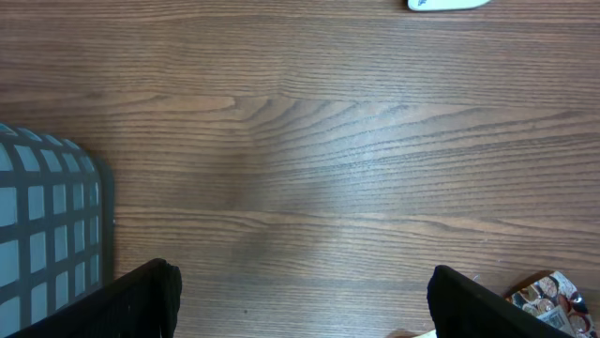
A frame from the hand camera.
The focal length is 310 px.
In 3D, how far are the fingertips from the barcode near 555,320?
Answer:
382 mm
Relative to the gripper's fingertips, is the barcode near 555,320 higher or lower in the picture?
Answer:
lower
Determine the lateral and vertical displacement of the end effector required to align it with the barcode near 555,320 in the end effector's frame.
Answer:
right 275 mm; down 217 mm
